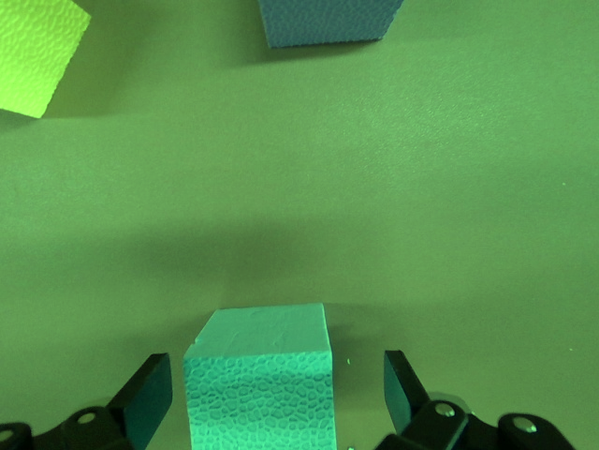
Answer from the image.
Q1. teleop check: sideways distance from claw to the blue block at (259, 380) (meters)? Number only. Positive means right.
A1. -0.006

